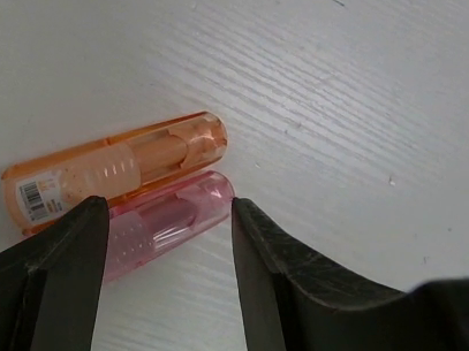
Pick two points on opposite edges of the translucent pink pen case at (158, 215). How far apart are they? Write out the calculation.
Physical span ≈ 2.3 cm
Endpoints: (147, 194), (175, 247)
Span in pixels = √((175 - 147)² + (247 - 194)²) = 60 px
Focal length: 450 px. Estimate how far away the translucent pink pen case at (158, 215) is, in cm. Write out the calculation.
Distance = focal length · physical span / span in pixels = 450 · 2.3 / 60 = 17.2 cm
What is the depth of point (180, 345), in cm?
18.6
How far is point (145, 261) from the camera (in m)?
0.172
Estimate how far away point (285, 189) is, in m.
0.191
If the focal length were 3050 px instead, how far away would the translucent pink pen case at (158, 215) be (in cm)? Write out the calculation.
Distance = focal length · physical span / span in pixels = 3050 · 2.3 / 60 = 116.9 cm
